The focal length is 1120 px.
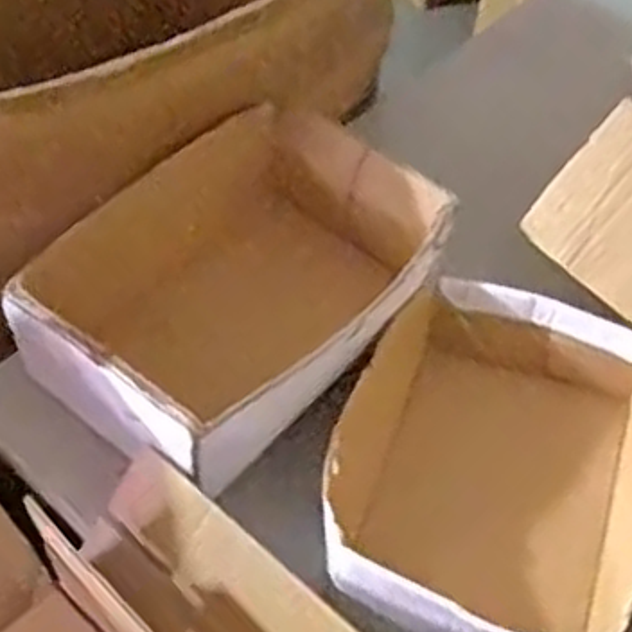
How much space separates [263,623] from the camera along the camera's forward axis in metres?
0.656

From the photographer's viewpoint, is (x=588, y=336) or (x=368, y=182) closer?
(x=588, y=336)

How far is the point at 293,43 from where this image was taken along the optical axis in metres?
0.828

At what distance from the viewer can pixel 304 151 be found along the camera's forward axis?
82.1cm

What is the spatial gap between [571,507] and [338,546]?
0.177 metres

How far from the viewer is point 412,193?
81.2 cm

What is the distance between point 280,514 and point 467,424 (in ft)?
0.450

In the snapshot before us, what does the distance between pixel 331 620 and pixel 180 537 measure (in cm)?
10.1

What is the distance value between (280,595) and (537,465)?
0.196 metres

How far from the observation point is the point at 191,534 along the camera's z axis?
26.18 inches

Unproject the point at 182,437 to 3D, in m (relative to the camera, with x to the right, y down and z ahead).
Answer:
(-0.079, 0.072, 0.672)

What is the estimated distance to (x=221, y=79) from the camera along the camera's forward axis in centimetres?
80.3

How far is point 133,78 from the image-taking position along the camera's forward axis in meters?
0.765

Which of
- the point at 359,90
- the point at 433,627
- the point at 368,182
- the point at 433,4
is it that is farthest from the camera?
the point at 433,4

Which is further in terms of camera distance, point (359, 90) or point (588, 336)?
point (359, 90)

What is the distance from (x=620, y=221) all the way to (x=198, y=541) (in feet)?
1.168

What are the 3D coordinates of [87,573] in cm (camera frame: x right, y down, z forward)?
(-13.7, 15.5, 68.4)

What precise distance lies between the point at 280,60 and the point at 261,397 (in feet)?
0.931

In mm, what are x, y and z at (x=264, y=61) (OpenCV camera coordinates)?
(-37, -186, 820)

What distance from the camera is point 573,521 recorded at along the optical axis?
28.35 inches

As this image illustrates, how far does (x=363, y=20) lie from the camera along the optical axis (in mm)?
878

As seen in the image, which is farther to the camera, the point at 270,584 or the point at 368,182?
the point at 368,182

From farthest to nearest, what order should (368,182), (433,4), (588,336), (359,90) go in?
(433,4) → (359,90) → (368,182) → (588,336)
